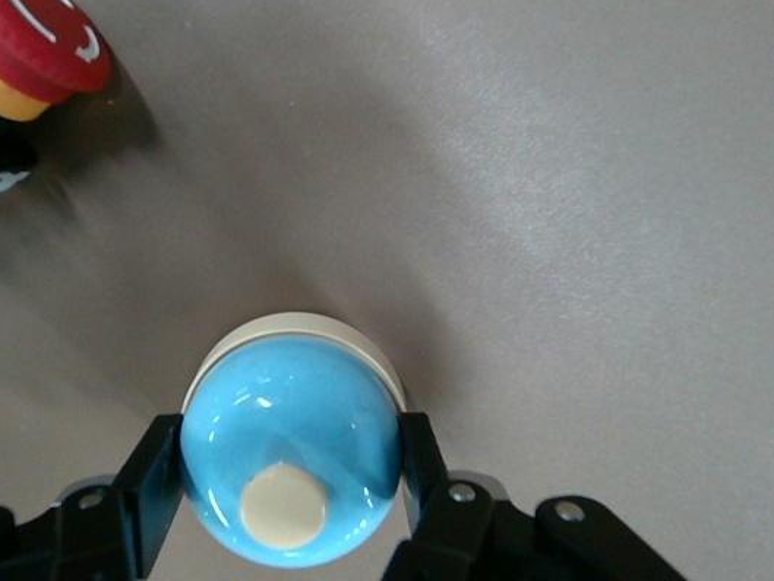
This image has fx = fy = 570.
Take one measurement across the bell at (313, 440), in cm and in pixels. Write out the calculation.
True size ≈ 5.3 cm
Opposite edges: (180, 440), (400, 440)
Apparent size = 400 - 180 = 220 px
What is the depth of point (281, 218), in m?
0.155
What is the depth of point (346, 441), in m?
0.126
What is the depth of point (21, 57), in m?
0.120
